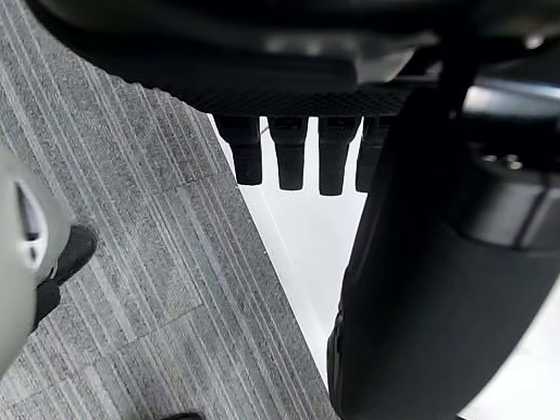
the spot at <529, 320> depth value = 5.6 centimetres.
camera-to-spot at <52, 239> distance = 18.8 centimetres.
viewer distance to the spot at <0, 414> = 48.7 centimetres.
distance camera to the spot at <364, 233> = 6.5 centimetres.
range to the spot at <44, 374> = 50.9 centimetres.
